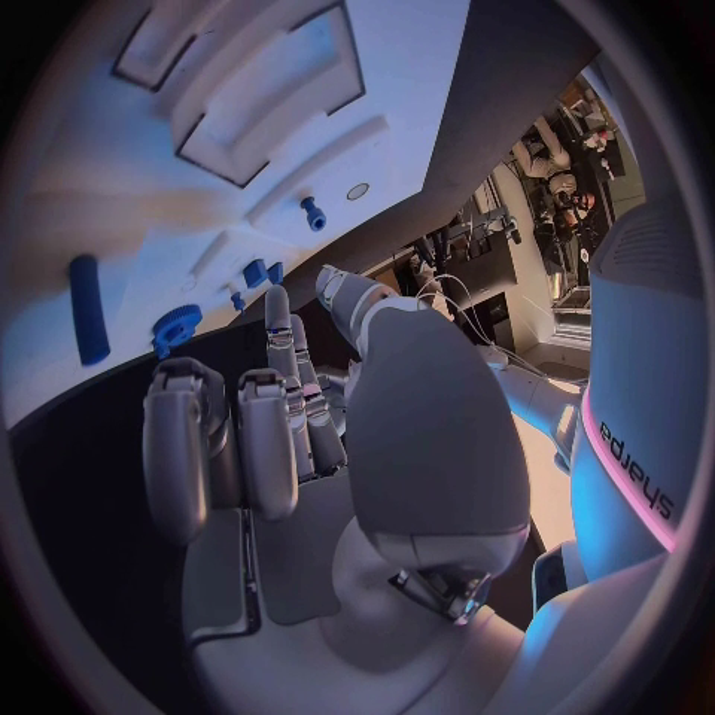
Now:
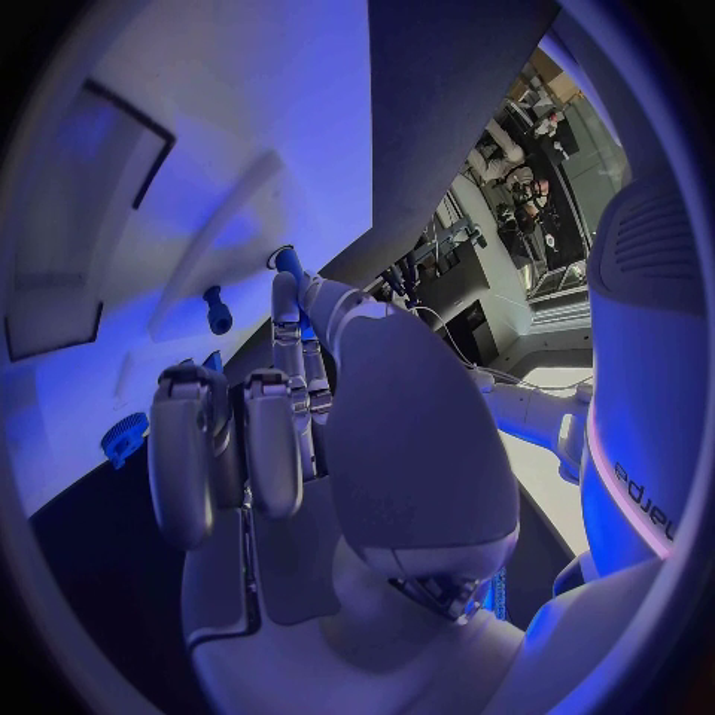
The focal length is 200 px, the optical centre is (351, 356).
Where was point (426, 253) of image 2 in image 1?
[460, 234]
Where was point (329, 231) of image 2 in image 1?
[392, 184]
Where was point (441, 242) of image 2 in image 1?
[476, 226]
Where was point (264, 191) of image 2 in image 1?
[370, 139]
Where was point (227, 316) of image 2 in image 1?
[323, 218]
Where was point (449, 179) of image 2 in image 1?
[491, 165]
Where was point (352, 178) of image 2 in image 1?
[420, 147]
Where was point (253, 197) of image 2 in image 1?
[363, 140]
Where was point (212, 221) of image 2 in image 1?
[331, 146]
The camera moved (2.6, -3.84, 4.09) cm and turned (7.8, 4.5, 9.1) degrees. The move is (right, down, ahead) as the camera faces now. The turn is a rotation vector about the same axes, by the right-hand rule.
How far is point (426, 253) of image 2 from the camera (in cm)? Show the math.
Match in image 1: (460, 234)
Lens distortion: too large to triangulate
Depth ≈ 128.5 cm
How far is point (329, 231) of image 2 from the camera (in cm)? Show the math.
Match in image 1: (392, 184)
Lens distortion: too large to triangulate
Depth ≈ 16.0 cm
